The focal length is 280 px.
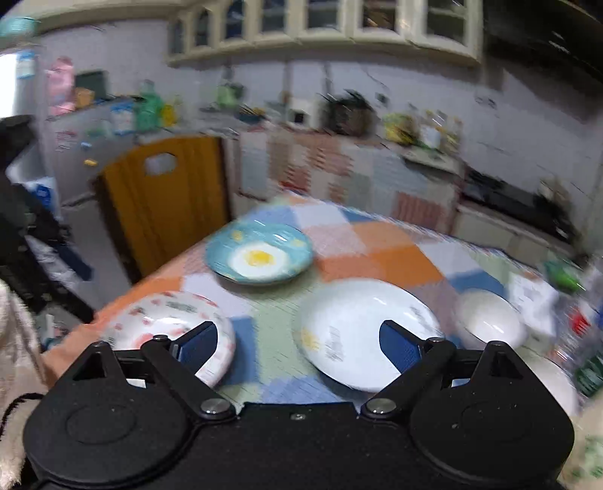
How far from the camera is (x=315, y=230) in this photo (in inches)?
24.72

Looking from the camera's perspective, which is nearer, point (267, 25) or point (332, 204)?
point (332, 204)

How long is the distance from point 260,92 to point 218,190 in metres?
1.508

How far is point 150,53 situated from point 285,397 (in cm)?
263.4

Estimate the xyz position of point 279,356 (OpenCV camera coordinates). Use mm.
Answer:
(-24, 125, 358)

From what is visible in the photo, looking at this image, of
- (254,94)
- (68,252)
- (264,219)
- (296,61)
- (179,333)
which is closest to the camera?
(68,252)

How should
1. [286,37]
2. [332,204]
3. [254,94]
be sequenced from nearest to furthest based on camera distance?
1. [332,204]
2. [286,37]
3. [254,94]

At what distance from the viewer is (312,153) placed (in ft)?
4.751

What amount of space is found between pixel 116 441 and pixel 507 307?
474 millimetres

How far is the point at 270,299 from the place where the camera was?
44.8cm

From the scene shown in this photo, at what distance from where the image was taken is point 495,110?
1117mm

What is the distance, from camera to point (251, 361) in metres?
0.349

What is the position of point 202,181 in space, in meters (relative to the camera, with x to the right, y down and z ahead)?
(-0.267, -0.225, 0.738)

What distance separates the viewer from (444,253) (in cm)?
56.3

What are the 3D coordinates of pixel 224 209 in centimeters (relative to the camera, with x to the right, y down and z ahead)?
(-21.9, -15.4, 81.3)

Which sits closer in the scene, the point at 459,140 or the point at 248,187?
the point at 459,140

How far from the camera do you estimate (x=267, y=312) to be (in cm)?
42.2

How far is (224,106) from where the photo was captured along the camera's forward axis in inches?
80.14

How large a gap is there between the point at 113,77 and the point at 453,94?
2390 mm

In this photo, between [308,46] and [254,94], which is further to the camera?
[254,94]

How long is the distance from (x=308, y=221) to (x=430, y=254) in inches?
11.43

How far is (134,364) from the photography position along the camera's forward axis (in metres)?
0.081
